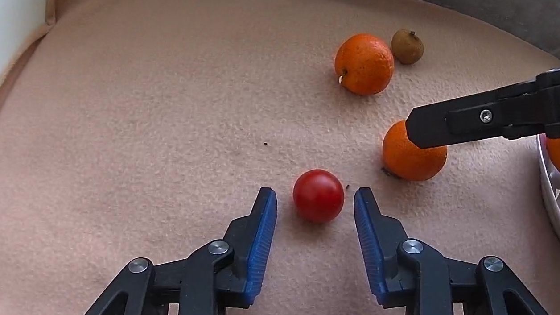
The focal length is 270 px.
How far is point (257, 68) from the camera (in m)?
0.18
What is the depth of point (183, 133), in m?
0.14
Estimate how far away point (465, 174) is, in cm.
16.6
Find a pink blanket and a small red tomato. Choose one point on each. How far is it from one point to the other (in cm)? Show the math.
Pink blanket: pixel (165, 96), depth ≈ 14.7 cm
Small red tomato: pixel (318, 195), depth ≈ 11.7 cm
Offset in the image plane ≈ 10.3 cm
Depth offset = 14.7 - 11.7 = 3.0 cm
Total distance = √(offset in the image plane² + depth offset²) = √(10.3² + 3.0²) = 10.7 cm
